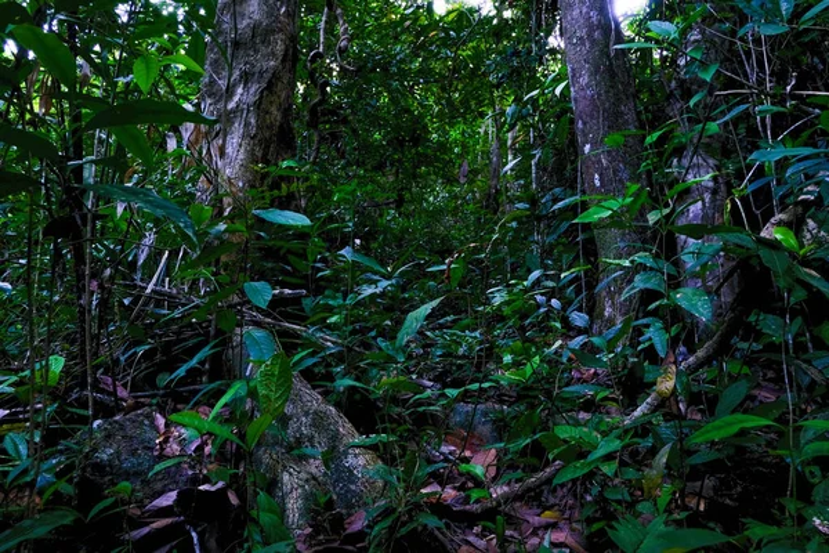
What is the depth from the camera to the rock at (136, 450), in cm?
151.5
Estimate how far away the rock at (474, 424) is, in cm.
218.9
